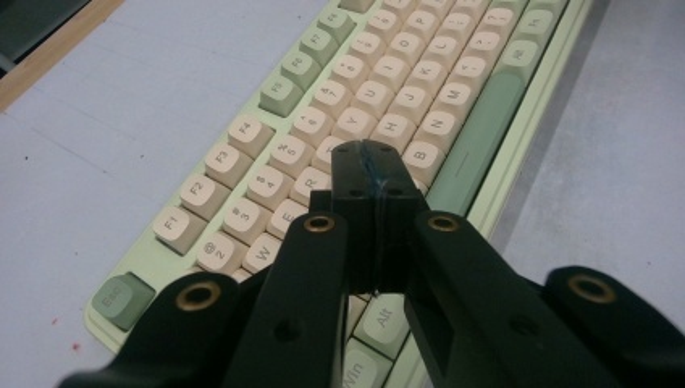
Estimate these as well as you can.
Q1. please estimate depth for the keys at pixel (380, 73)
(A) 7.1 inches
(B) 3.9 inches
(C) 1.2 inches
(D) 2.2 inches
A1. A

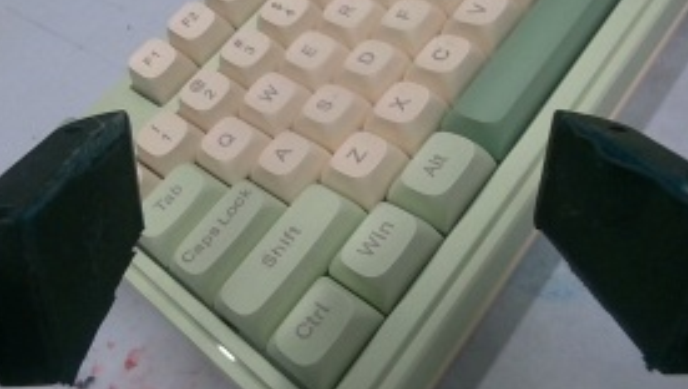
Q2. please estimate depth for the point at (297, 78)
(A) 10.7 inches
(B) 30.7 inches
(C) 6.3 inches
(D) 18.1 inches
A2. C

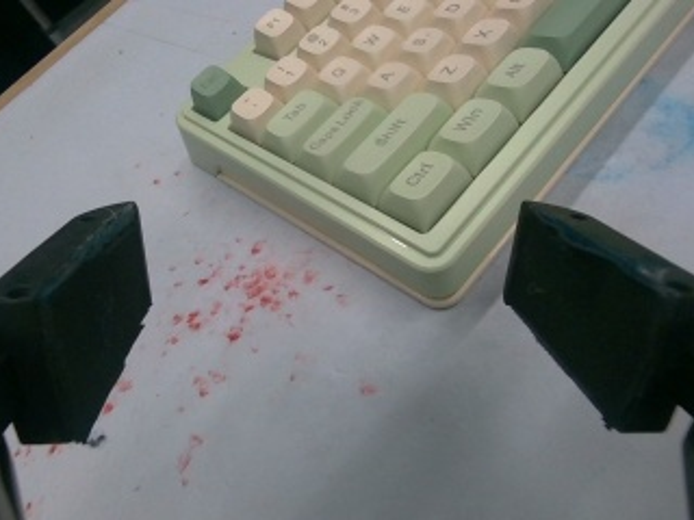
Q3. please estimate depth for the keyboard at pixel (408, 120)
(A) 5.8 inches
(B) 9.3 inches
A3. A

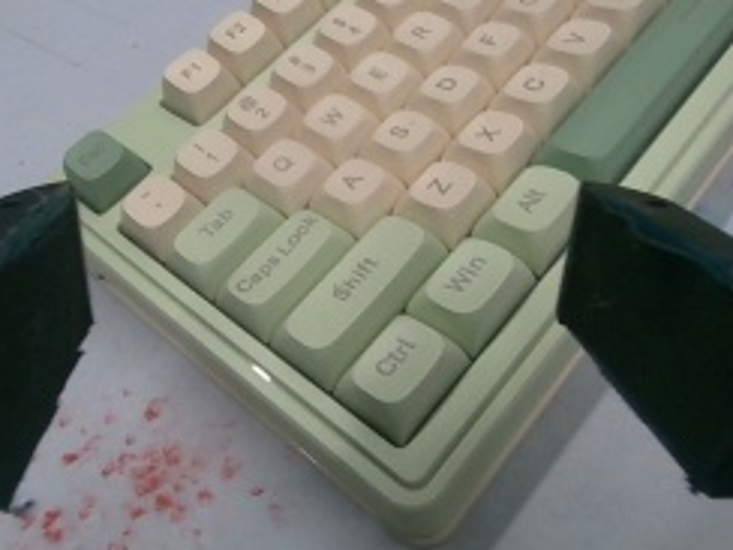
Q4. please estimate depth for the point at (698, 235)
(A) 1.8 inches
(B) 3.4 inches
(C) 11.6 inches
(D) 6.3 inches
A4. B

